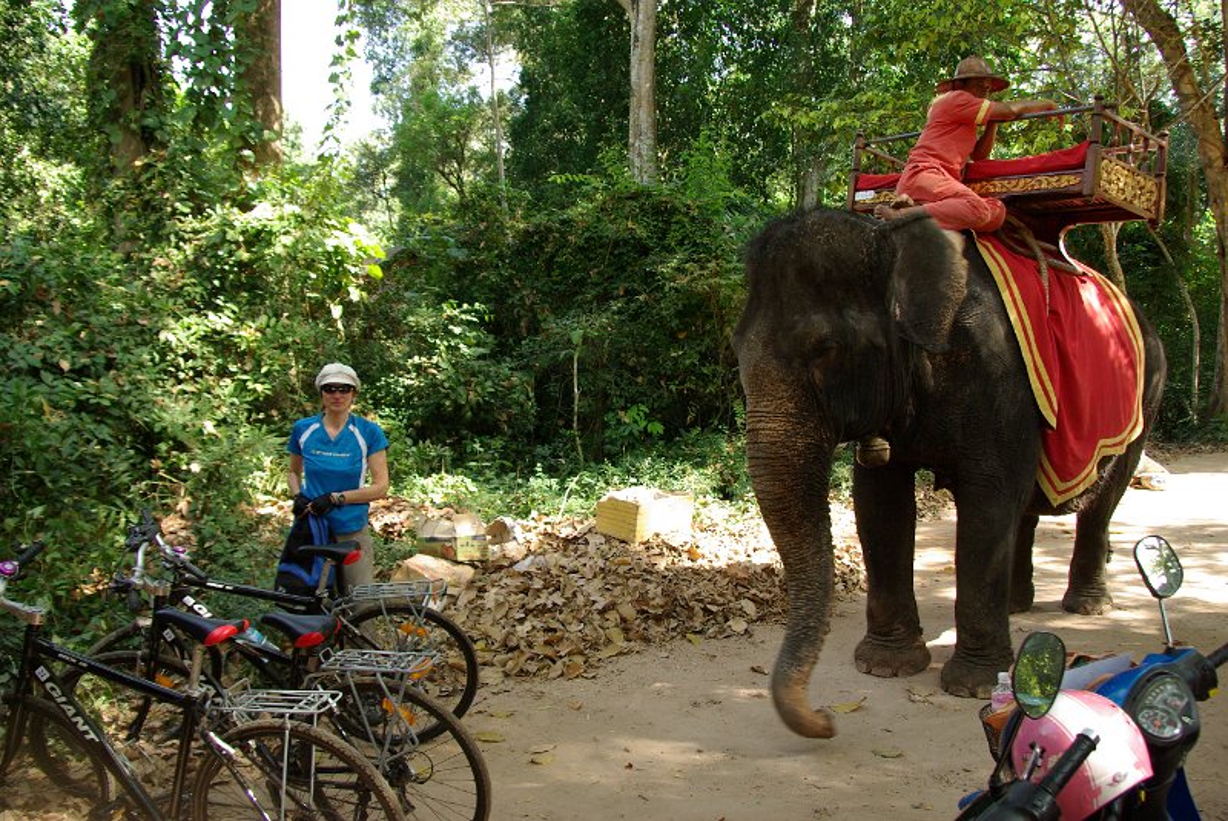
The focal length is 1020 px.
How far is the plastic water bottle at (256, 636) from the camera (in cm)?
416.8
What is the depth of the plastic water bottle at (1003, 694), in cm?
301.2
